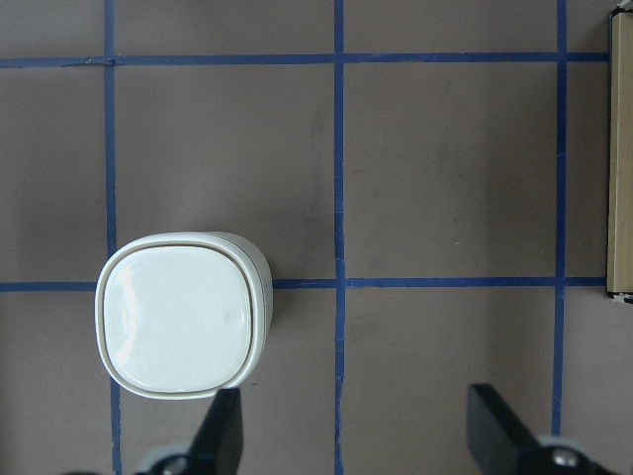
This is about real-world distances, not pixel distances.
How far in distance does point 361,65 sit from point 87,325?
1.318ft

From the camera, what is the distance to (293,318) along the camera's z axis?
0.492 meters

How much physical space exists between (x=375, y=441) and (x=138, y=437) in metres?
0.259

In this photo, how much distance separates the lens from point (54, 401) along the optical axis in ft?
1.630

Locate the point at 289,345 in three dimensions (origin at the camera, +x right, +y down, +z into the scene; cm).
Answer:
(-3.6, 12.0, 49.4)

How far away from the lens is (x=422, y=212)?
487mm

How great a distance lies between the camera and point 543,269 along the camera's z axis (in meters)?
0.491

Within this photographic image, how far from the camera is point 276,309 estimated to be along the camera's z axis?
492 mm

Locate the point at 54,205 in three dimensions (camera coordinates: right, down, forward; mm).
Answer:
(-283, -31, 482)

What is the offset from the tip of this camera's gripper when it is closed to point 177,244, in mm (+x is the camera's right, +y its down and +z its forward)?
(-123, -52, 195)

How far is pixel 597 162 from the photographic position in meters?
0.484

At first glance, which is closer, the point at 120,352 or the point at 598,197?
the point at 120,352

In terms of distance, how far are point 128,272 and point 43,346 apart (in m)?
0.227

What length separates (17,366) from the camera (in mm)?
494

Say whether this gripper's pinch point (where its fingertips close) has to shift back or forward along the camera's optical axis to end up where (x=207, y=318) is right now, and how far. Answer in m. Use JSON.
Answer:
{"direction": "forward", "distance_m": 0.196}

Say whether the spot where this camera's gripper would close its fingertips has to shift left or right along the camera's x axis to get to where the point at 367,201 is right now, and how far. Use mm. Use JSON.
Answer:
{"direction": "right", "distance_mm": 37}

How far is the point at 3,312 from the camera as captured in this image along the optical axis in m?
0.489

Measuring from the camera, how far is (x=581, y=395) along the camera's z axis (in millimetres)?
498

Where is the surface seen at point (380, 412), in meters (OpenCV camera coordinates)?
(0.063, 0.194, 0.499)

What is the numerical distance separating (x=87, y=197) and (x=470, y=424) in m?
0.458

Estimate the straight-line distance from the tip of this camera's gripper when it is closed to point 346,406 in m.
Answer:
0.362

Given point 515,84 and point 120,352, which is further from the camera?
point 515,84

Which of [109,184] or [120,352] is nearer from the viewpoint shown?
[120,352]

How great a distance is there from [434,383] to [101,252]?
0.385m

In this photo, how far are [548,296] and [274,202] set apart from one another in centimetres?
31.1
